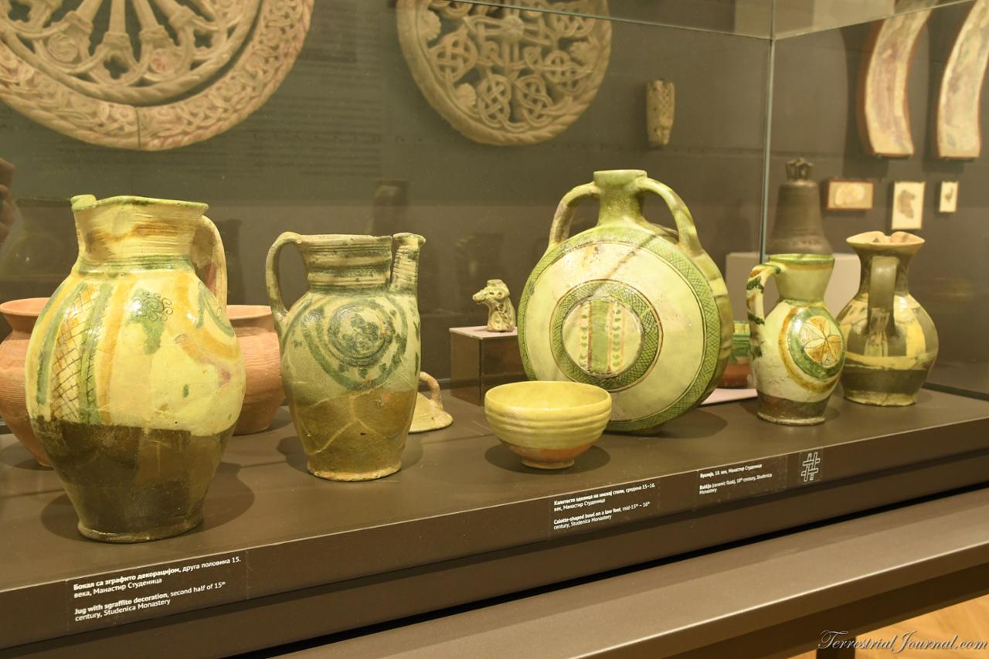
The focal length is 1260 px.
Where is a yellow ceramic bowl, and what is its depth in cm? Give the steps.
Position in the image: (548, 419)
Endpoints: (487, 419), (607, 420)
Span in the image = √((607 − 487)² + (420 − 419)²) = 120 px
Real span ≈ 11.9 cm
Depth = focal length × real span ÷ span in the image = 1260 × 11.9 ÷ 120 = 125.0 cm
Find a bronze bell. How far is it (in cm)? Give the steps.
Position in the image: (798, 215)
Endpoints: (797, 253), (799, 158)
Span in the image = √((799 − 797)² + (253 − 158)²) = 95 px
Real span ≈ 14.2 cm
Depth = focal length × real span ÷ span in the image = 1260 × 14.2 ÷ 95 = 188.3 cm
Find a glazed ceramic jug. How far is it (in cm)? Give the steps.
Position in the image: (137, 367)
Endpoints: (129, 539), (144, 198)
Span in the image = √((144 − 129)² + (539 − 198)²) = 341 px
Real span ≈ 29.0 cm
Depth = focal length × real span ÷ span in the image = 1260 × 29.0 ÷ 341 = 107.2 cm
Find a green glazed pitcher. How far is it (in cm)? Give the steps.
Position in the image: (351, 351)
Endpoints: (349, 236), (353, 480)
Span in the image = √((353 − 349)² + (480 − 236)²) = 244 px
Real span ≈ 23.3 cm
Depth = focal length × real span ÷ span in the image = 1260 × 23.3 ÷ 244 = 120.3 cm
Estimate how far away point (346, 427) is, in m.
1.205
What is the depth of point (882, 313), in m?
1.533
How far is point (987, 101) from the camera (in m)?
1.697
